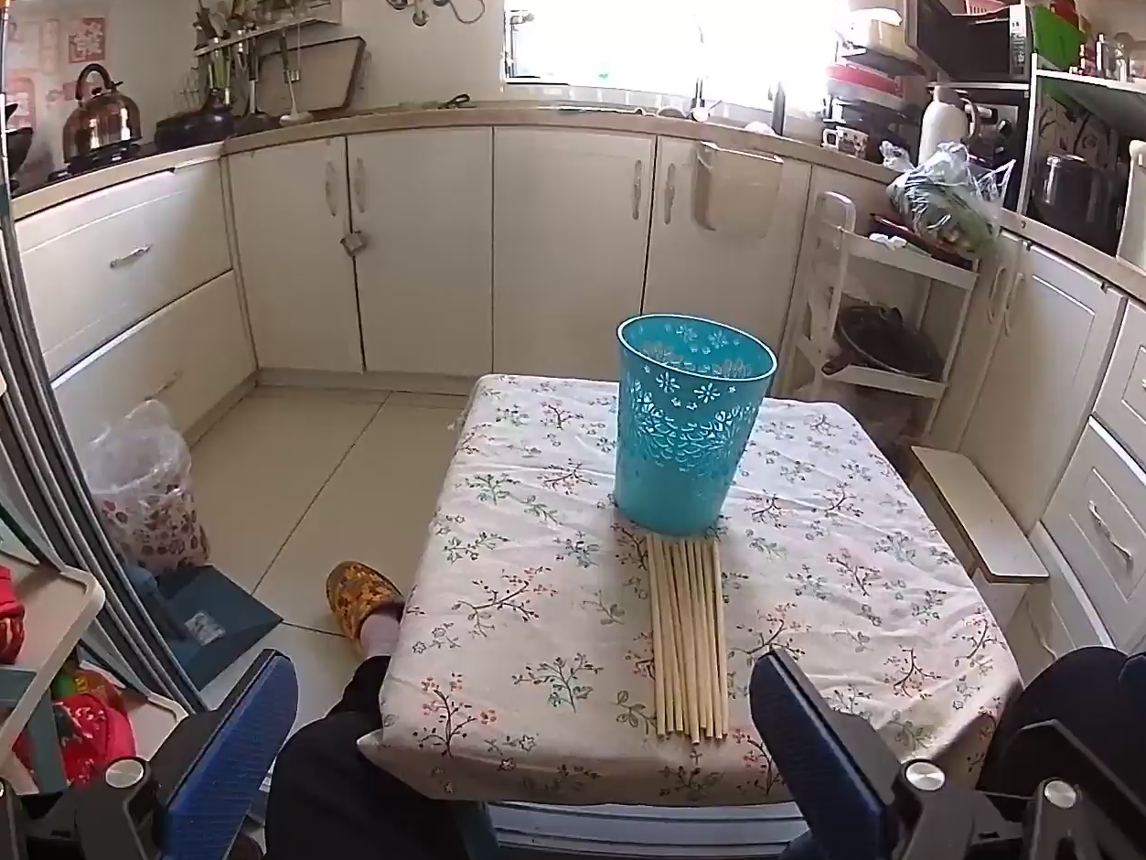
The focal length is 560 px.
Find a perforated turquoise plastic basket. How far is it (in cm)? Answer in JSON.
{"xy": [694, 379], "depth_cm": 37.6}
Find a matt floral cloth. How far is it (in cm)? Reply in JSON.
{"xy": [516, 688], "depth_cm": 34.5}
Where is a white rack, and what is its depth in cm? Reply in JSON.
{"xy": [810, 341], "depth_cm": 113.6}
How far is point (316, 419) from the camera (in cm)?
145.6
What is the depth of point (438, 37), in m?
1.326
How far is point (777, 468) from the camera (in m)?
0.562
